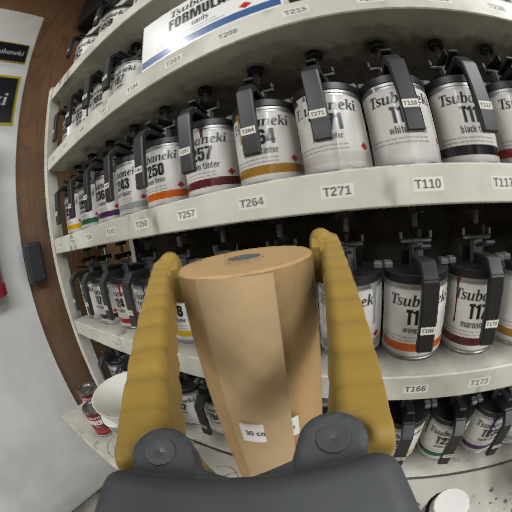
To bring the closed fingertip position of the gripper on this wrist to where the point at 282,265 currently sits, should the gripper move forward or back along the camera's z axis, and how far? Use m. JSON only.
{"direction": "back", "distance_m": 0.081}

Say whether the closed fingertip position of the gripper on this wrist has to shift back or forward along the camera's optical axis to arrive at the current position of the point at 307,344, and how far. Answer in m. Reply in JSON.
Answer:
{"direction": "back", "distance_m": 0.064}

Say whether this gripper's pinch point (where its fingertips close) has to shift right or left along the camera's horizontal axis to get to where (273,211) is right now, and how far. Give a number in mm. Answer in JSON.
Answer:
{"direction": "right", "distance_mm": 31}

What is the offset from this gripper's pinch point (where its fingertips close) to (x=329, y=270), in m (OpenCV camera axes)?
(0.056, 0.005, -0.084)

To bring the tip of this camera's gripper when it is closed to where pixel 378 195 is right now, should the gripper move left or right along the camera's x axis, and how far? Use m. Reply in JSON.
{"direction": "right", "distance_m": 0.148}

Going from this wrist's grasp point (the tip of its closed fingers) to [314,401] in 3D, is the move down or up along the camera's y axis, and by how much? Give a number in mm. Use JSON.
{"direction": "down", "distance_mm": 123}

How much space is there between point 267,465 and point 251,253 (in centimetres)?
20.8

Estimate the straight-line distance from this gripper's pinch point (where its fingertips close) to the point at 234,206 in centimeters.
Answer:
11.6

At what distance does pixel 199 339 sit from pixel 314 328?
0.09 m

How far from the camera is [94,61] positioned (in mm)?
448

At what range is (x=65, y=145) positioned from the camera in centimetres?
49.6

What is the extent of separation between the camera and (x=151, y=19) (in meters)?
0.37

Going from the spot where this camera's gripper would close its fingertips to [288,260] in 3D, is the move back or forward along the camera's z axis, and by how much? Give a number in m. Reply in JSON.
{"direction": "back", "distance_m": 0.071}

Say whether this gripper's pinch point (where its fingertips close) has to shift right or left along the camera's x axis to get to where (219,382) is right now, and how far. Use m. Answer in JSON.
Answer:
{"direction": "left", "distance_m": 0.019}

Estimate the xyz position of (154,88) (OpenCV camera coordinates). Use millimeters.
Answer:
(-190, -313, 356)

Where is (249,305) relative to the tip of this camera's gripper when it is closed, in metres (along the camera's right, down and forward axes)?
(0.005, 0.025, -0.089)

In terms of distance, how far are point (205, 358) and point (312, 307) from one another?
8.9 cm

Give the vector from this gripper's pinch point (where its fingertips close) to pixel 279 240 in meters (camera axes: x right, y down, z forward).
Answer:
(0.047, -0.029, 0.160)

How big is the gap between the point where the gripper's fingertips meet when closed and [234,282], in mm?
91

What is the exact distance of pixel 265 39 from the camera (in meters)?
0.27
